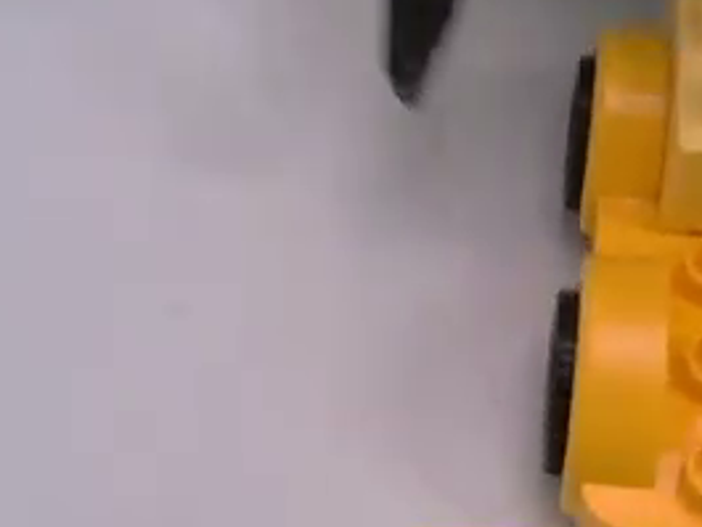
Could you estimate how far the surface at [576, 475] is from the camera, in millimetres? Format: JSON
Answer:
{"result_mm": 131}
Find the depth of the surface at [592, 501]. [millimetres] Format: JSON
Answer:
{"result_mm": 130}
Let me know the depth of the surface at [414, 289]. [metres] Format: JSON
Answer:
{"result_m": 0.174}
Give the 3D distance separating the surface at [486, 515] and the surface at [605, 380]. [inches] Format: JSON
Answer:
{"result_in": 1.3}
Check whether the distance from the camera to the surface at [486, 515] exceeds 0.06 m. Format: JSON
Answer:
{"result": true}
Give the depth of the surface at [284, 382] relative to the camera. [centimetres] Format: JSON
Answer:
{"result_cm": 16.6}
